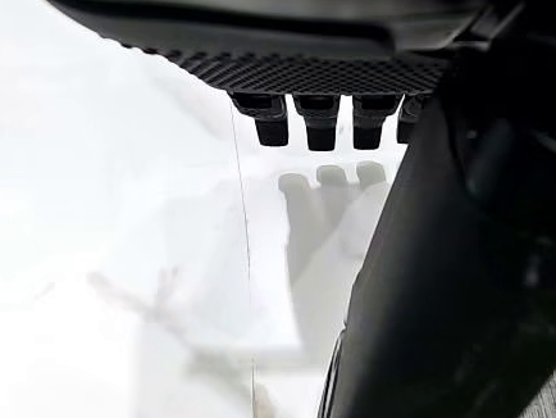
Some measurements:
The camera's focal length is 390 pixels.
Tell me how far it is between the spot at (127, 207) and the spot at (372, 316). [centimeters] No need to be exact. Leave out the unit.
22
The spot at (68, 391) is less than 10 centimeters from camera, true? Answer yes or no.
no
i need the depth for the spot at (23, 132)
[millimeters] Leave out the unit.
284
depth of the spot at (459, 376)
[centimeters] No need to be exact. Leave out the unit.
6
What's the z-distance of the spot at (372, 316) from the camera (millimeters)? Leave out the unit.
67
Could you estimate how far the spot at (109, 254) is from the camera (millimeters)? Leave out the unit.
248
